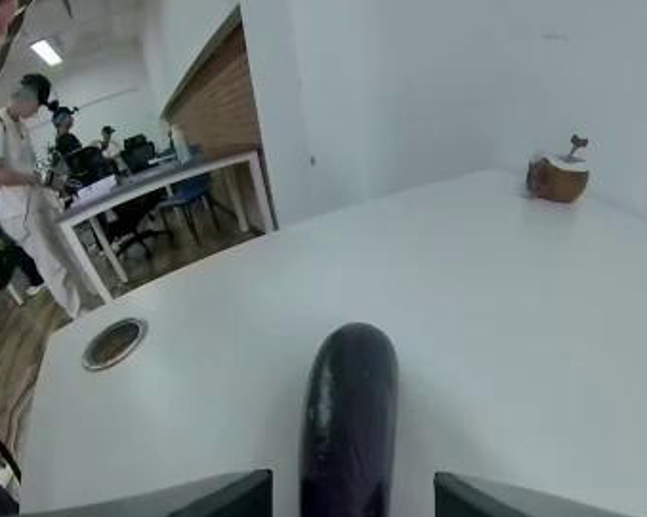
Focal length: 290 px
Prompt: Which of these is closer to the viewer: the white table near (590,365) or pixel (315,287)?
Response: white table near (590,365)

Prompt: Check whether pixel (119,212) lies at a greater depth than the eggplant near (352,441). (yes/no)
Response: yes

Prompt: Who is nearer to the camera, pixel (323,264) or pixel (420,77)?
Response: pixel (323,264)

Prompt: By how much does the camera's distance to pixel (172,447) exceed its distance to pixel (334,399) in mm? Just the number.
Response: 32

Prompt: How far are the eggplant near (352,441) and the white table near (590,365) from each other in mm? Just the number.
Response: 172

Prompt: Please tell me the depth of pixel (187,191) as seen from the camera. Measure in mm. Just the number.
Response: 2670

